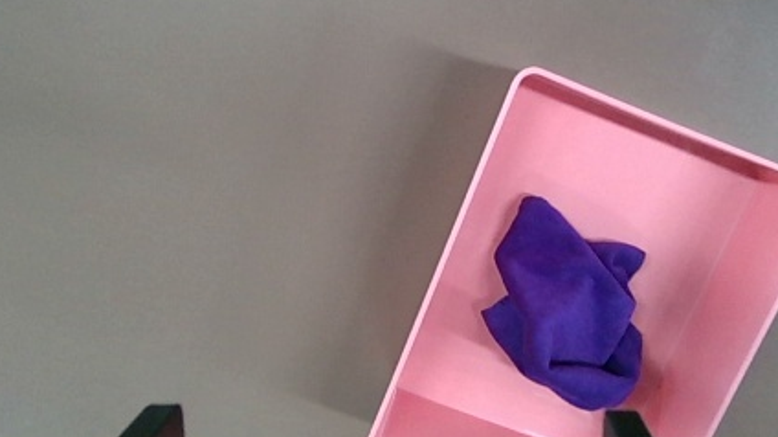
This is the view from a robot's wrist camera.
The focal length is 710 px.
The distance from the fingertips to the cloth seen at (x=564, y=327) is 17.0in.
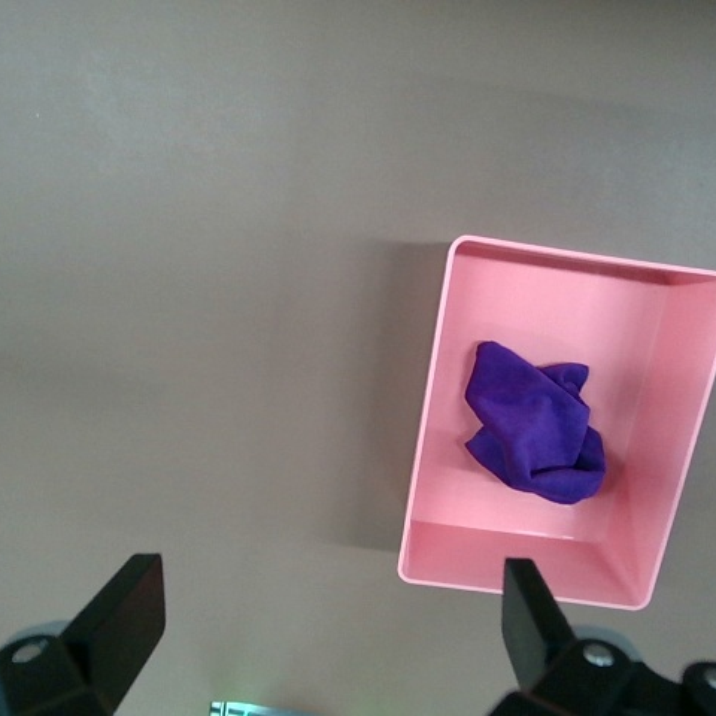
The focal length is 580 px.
The distance from the fingertips to the cloth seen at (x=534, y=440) is 17.0in.
